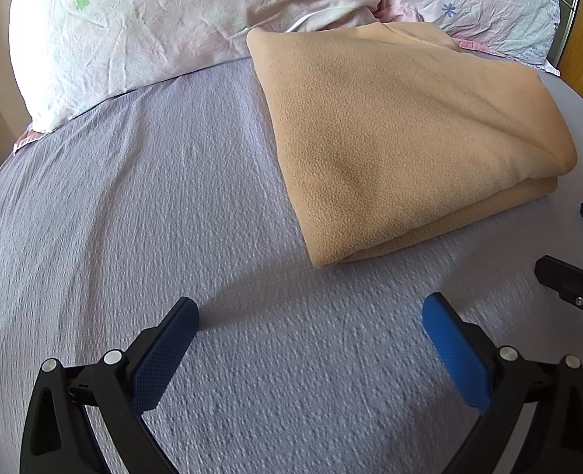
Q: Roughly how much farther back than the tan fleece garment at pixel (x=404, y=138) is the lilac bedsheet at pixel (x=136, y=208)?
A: The distance from the camera to the lilac bedsheet at pixel (x=136, y=208) exceeds that to the tan fleece garment at pixel (x=404, y=138) by 4.0 centimetres.
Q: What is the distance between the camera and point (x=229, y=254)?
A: Looking through the camera, point (x=229, y=254) is about 13.2 centimetres away.
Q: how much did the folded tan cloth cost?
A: can't tell from a photo
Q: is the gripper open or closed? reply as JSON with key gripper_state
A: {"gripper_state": "open"}
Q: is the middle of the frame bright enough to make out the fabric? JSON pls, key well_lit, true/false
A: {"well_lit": true}
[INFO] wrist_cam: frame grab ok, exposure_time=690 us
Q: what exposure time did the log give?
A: 690 us
